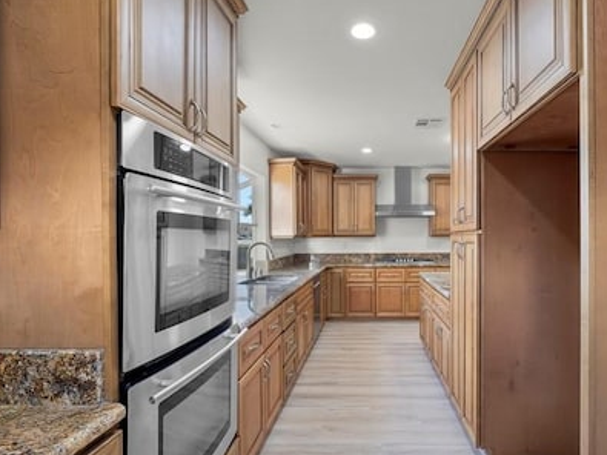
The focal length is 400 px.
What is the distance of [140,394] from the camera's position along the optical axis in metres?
1.22

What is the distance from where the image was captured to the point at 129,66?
1237 millimetres

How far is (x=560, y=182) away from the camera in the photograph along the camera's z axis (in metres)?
2.05

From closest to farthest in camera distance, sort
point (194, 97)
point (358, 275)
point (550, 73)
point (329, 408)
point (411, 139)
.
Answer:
point (550, 73)
point (194, 97)
point (329, 408)
point (411, 139)
point (358, 275)

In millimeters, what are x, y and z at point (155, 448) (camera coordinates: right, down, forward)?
(-432, 670, 1268)

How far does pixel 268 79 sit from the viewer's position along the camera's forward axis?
3.29m

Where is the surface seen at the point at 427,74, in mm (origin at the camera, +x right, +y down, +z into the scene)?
(978, -1177, 3015)

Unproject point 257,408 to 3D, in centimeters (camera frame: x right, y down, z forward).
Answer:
(-25, 105, 233)

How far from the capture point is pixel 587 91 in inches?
41.6

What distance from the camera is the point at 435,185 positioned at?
6.45 meters

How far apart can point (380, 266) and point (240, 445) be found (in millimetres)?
4522

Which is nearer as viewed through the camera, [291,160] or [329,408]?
[329,408]

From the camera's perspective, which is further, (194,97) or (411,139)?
(411,139)

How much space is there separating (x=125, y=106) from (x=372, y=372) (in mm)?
3340

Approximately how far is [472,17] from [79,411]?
2.50 m

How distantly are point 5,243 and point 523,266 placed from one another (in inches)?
86.4

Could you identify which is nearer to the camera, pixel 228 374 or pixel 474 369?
pixel 228 374

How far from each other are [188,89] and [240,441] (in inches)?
64.5

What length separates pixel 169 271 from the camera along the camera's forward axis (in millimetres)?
1382

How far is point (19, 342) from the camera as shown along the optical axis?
1203 mm

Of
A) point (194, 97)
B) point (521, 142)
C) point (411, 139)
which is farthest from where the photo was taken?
point (411, 139)

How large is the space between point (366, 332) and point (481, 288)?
3501 millimetres

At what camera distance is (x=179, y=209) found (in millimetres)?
1428
